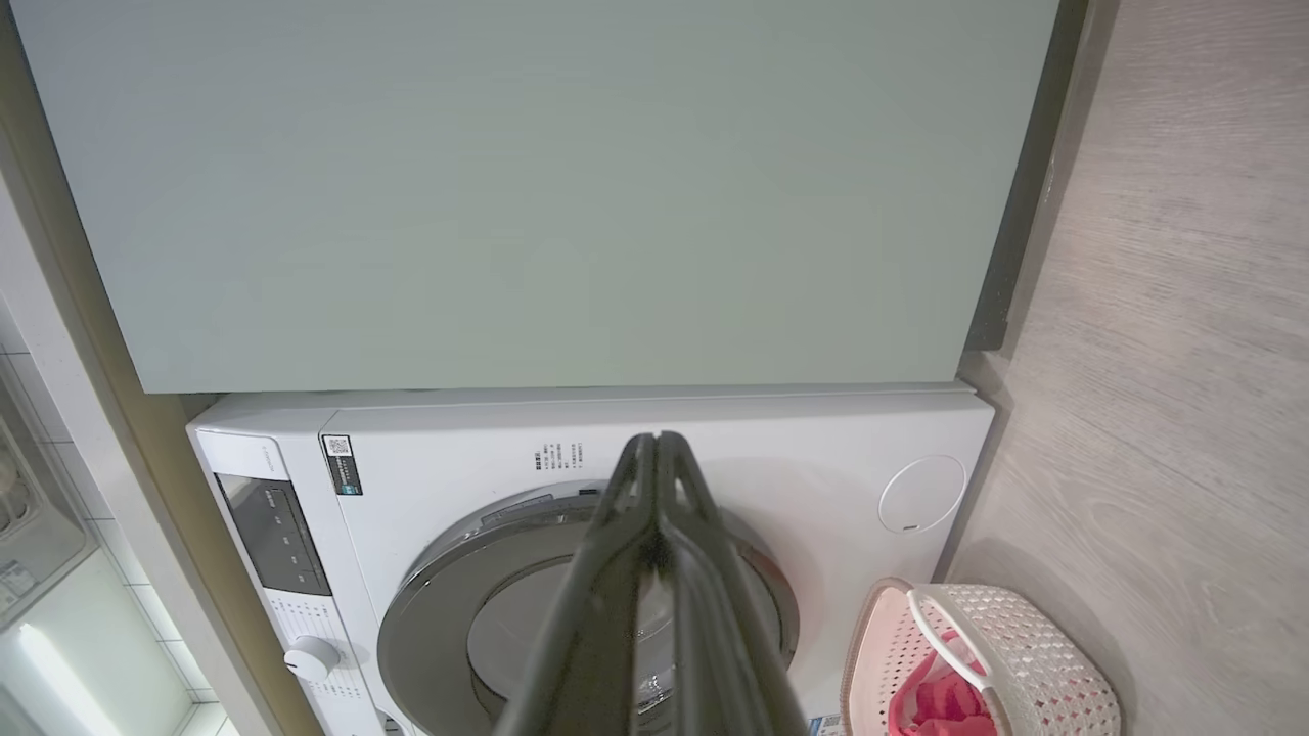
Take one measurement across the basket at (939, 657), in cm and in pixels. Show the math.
Physical span ≈ 26.3 cm
Endpoints: (849, 657), (1085, 657)
Apparent span = 1085 - 849 = 236 px
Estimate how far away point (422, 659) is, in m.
0.569
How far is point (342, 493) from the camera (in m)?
0.500
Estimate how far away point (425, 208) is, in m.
0.411
